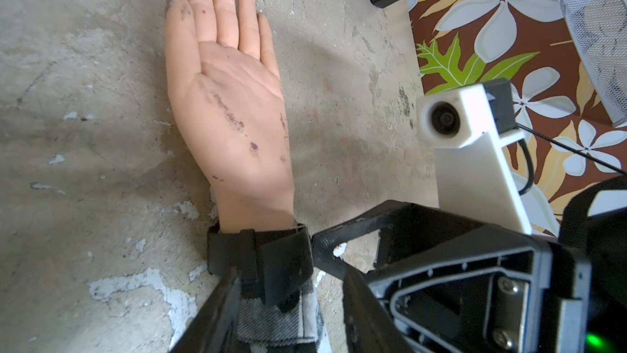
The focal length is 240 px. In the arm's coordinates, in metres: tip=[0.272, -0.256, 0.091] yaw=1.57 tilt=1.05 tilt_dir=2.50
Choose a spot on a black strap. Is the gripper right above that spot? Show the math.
Black strap: pixel (271, 255)
Spot straight below the gripper: (232, 268)
Error right in the picture ≈ 0.008 m
Error up in the picture ≈ 0.007 m
Picture right, in the arm's axes = (cos(yaw), sin(yaw)) = (cos(1.57), sin(1.57)) = (0.001, 1.000)
Picture up, in the arm's axes = (-sin(yaw), cos(yaw)) = (-1.000, 0.001)
Move = error right · picture right + error up · picture up = 0.008 · (0.001, 1.000) + 0.007 · (-1.000, 0.001) = (-0.007, 0.008) m
Goal = tip + move = (0.272, -0.256) + (-0.007, 0.008) = (0.265, -0.248) m
Distance to move = √((-0.007)² + 0.008²) = 0.011 m
Lined up (within 0.02 m)? 0.011 < 0.02, so yes
